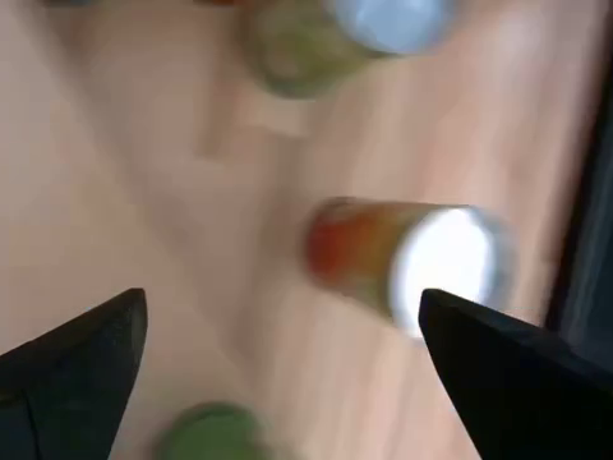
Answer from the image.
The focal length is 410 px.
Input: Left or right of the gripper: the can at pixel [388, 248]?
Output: Right.
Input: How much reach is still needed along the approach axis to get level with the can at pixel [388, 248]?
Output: About 8 cm.
